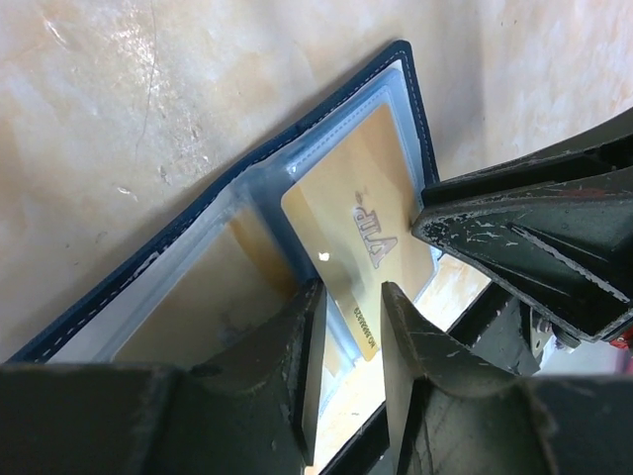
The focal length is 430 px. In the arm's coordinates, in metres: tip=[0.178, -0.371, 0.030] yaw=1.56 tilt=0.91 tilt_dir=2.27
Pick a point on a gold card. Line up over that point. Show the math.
Gold card: at (350, 210)
Where the gripper would land: (345, 290)
Offset right in the image ≈ 0.003 m
Offset up in the image ≈ 0.029 m
Image right, in the arm's axes = (cos(yaw), sin(yaw)) = (cos(1.56), sin(1.56)) = (0.011, 1.000)
Image up, in the arm's axes = (-sin(yaw), cos(yaw)) = (-1.000, 0.011)
Move = offset right × image right + offset up × image up = 0.003 × (0.011, 1.000) + 0.029 × (-1.000, 0.011) = (-0.029, 0.003) m
Goal = tip + move = (0.178, -0.371) + (-0.029, 0.003) = (0.149, -0.368) m
Distance to move = √((-0.029)² + 0.003²) = 0.029 m
Lined up to begin with (within 0.02 m)? 0.029 ≥ 0.02, so no
